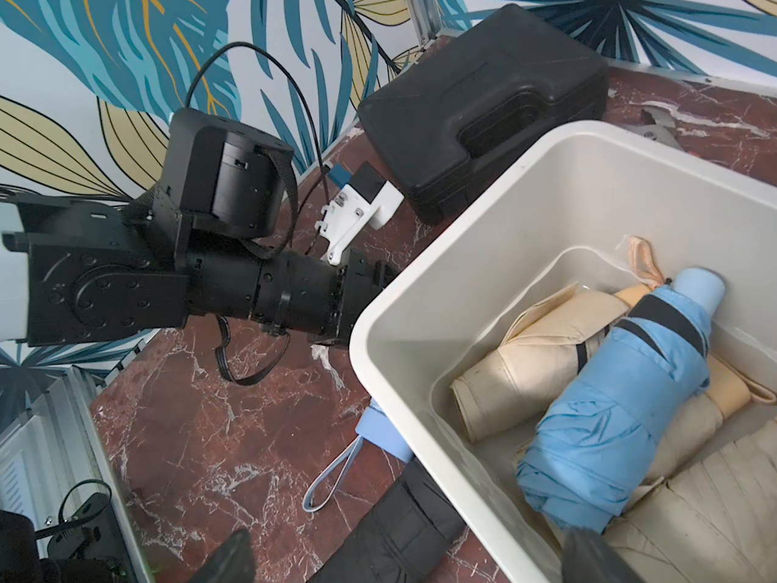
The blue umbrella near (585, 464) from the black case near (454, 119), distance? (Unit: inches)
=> roughly 13.7 inches
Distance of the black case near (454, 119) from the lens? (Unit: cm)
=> 43.9 centimeters, roughly.
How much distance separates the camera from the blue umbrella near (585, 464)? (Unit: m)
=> Roughly 0.226 meters.
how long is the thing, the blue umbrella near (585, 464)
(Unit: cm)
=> Roughly 16.7 centimeters.
